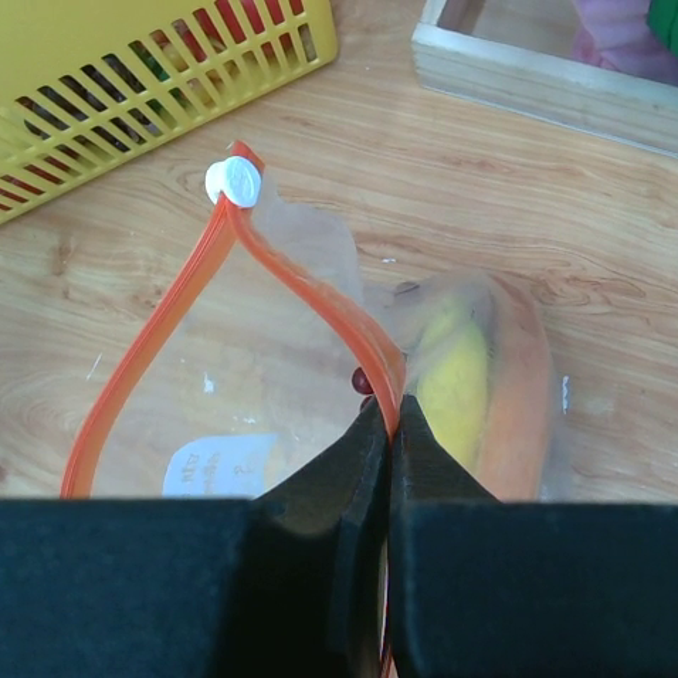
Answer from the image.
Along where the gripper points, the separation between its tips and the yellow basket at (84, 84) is 265 mm.
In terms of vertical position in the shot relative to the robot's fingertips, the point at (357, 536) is further down.
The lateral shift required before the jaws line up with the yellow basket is 206 mm left.
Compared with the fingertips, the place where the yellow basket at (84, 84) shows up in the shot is higher.
